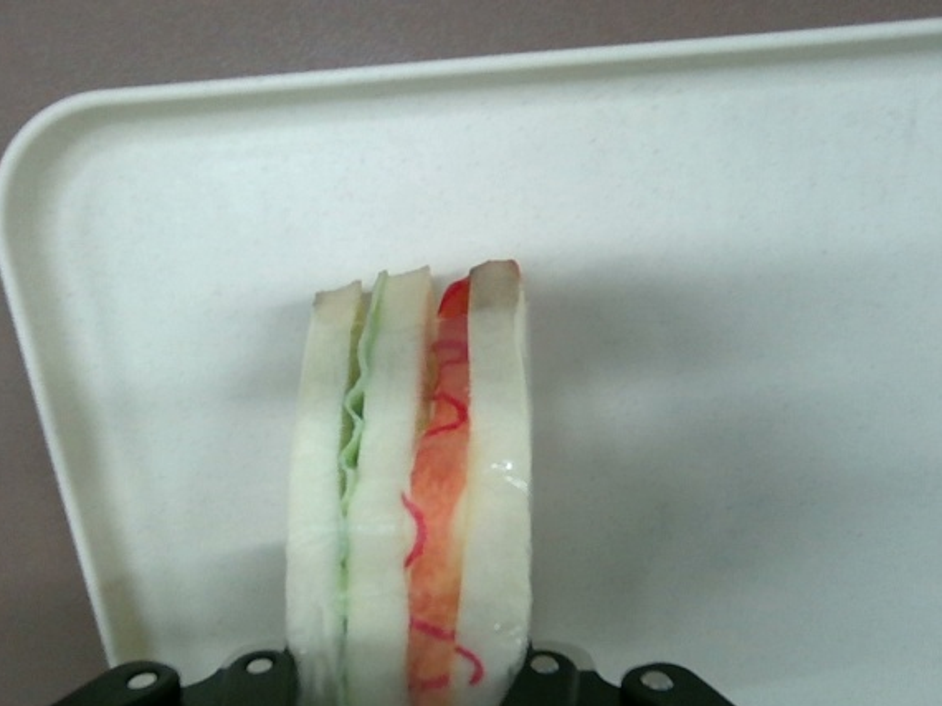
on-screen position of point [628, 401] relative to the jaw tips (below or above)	above
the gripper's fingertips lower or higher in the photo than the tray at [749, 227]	lower
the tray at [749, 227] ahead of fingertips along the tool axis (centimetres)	2.5
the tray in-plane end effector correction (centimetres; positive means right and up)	(8.7, 9.8)
